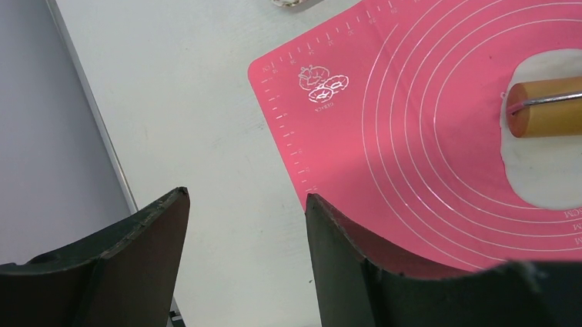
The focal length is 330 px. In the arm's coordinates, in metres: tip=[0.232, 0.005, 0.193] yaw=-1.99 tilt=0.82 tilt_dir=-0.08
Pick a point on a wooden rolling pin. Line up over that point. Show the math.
Wooden rolling pin: at (545, 105)
Spot straight below the gripper: (317, 156)
Offset right in the image ≈ 0.163 m
Offset up in the image ≈ 0.046 m
Image right, in the arm's axes = (cos(yaw), sin(yaw)) = (cos(-1.99), sin(-1.99)) = (-0.407, -0.913)
Image up, in the arm's axes = (-sin(yaw), cos(yaw)) = (0.913, -0.407)
Move = offset right × image right + offset up × image up = 0.163 × (-0.407, -0.913) + 0.046 × (0.913, -0.407) = (-0.024, -0.168) m
New position = tip + move = (0.232, 0.005) + (-0.024, -0.168) = (0.208, -0.163) m
Distance to move = √((-0.024)² + (-0.168)²) = 0.170 m
Lined up to begin with (within 0.02 m)? 0.170 ≥ 0.02, so no
